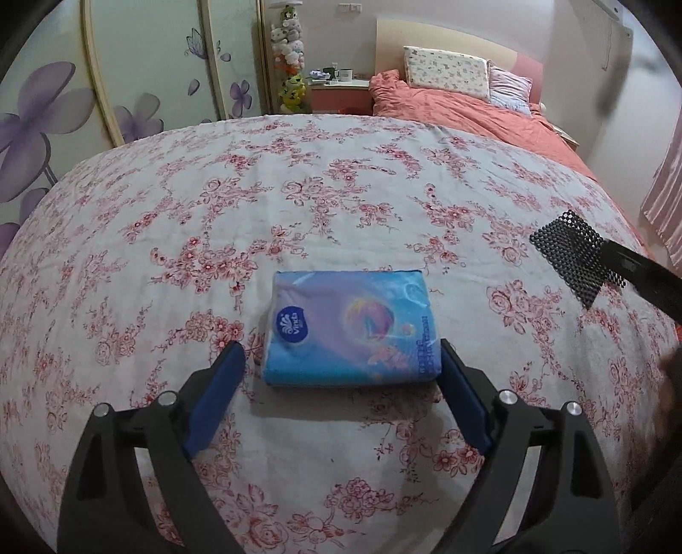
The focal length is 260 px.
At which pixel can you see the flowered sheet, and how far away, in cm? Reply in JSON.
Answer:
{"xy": [298, 204], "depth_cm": 18.4}

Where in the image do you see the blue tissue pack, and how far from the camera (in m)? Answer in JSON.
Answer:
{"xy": [349, 328], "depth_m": 0.102}

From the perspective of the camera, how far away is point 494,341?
0.396 ft

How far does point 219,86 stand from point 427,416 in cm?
161.2

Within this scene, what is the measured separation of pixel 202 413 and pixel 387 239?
13.9 centimetres

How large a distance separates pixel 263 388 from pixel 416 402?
2.72 inches

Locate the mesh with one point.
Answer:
[567,255]

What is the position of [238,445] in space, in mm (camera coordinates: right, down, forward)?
(-44, 72, 91)

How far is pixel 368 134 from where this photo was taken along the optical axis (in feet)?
0.863

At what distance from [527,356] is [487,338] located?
30mm

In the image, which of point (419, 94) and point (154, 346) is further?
point (419, 94)

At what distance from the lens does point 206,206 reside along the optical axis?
0.185 metres

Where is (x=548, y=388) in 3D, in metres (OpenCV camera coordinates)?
(0.116, 0.061, 0.102)

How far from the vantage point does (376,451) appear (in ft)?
0.303

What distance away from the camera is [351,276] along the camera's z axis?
4.56 inches

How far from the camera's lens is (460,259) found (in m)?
0.154

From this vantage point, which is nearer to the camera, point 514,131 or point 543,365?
point 543,365

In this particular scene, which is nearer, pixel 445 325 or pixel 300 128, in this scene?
pixel 445 325

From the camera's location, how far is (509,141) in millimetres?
965

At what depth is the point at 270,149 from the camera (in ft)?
0.791
